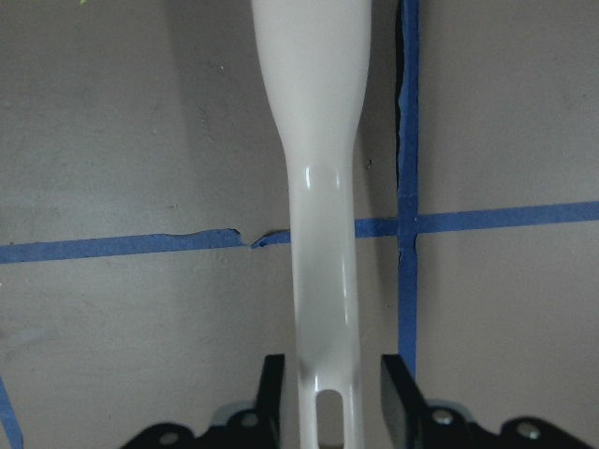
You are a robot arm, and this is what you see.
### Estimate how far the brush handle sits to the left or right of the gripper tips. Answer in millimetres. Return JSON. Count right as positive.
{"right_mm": -8}

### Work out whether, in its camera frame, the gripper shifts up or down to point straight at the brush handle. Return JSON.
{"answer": "up"}

